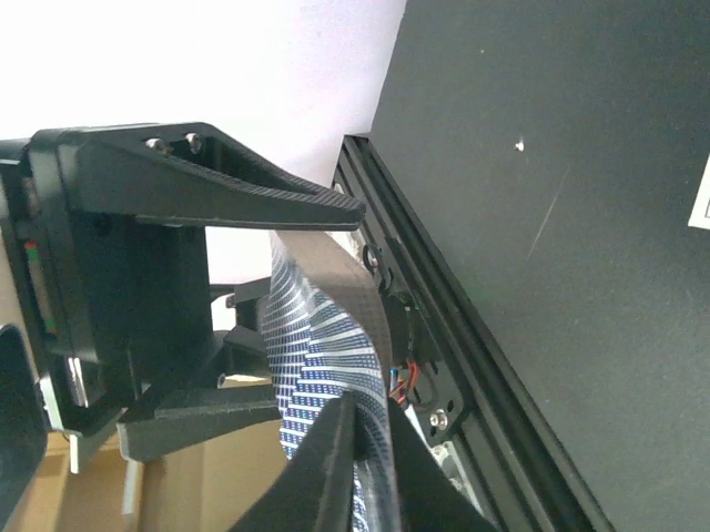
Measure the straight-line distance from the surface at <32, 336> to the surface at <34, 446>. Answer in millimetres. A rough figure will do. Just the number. 32
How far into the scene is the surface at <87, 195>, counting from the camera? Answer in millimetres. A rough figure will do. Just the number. 113
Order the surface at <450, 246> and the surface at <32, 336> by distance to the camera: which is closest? surface at <32, 336>
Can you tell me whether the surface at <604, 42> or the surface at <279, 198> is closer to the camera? surface at <279, 198>
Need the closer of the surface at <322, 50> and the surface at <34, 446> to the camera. surface at <34, 446>
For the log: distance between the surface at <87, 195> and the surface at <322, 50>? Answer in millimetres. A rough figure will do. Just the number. 463
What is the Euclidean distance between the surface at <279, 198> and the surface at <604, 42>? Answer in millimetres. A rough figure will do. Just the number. 202
